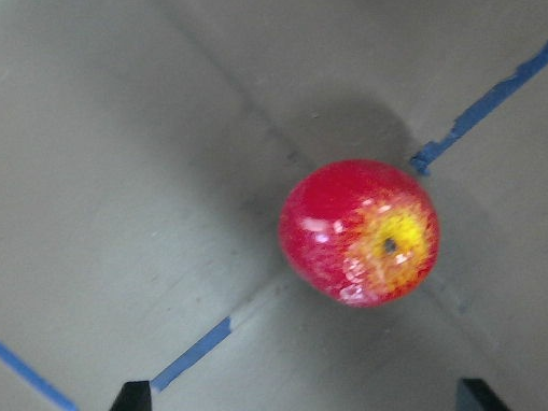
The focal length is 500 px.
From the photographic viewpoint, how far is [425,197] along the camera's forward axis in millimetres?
243

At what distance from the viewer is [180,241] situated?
1.005ft

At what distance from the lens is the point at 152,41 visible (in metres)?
0.28

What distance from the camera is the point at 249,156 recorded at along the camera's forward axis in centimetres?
29.2

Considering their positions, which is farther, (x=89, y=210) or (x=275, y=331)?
(x=275, y=331)

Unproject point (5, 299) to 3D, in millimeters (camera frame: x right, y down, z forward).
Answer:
(-172, 60, 317)

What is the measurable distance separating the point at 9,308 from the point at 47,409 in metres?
0.08

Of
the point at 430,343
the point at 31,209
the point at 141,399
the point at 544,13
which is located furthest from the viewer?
the point at 430,343

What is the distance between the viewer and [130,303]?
0.32m

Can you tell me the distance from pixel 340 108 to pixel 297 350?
0.16m

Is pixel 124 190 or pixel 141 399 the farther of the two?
pixel 124 190

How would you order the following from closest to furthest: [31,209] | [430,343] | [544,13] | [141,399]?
[141,399] < [544,13] < [31,209] < [430,343]

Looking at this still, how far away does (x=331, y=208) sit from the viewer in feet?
0.76

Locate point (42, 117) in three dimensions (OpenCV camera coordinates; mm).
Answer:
(-134, -51, 286)

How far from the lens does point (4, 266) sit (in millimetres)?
311

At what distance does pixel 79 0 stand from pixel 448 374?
0.32m

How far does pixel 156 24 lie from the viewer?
0.893 ft

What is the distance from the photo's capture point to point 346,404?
1.104ft

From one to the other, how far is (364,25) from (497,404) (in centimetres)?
20.8

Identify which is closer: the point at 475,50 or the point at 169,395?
the point at 475,50

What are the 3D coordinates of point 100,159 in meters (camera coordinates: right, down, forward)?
(-0.102, -0.027, 0.293)

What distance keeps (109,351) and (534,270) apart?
0.906 feet

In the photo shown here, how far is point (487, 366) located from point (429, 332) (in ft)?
0.15
